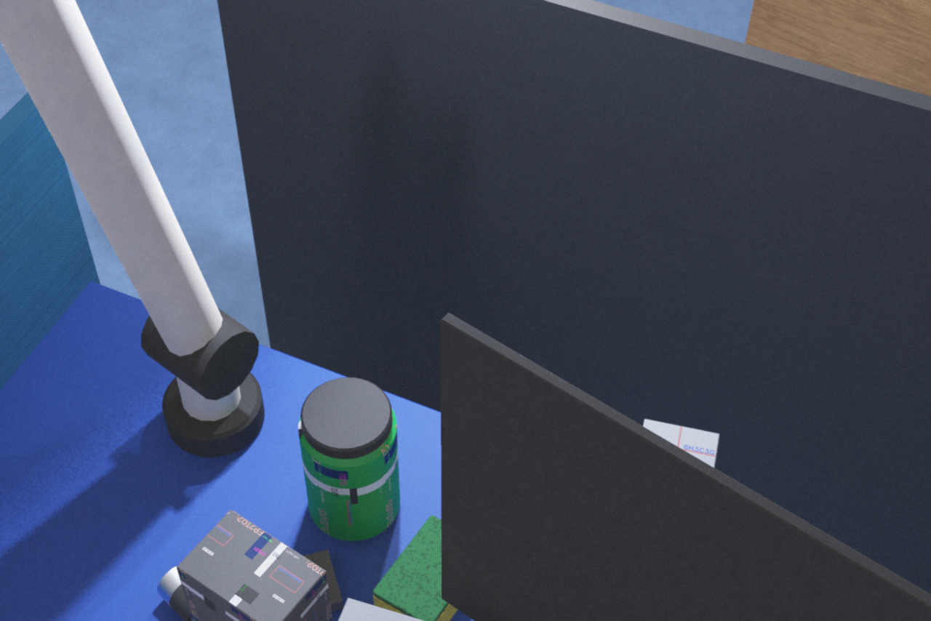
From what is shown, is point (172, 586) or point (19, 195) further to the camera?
point (19, 195)

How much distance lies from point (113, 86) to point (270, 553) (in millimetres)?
371

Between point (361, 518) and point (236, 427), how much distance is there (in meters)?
0.16

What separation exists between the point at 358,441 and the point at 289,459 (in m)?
0.18

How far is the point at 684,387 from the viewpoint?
66.83 inches

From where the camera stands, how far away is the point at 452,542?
1030 mm

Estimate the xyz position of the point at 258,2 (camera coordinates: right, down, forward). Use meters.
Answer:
(-0.226, -0.337, 1.534)

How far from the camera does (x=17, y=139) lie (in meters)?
1.27

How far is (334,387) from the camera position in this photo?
1201 mm

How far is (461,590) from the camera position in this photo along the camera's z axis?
1074 mm

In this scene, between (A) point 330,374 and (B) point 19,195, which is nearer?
(B) point 19,195

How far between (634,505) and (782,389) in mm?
828

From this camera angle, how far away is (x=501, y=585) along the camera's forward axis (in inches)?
40.35

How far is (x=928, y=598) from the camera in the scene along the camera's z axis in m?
0.73

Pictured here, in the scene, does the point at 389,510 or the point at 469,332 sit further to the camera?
the point at 389,510

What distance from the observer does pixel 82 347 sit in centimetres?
141.0

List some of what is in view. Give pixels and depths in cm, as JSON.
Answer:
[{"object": "jar", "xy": [350, 458], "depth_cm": 116.9}]

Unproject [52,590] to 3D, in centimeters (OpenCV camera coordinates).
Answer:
(-36.4, 24.7, 123.4)
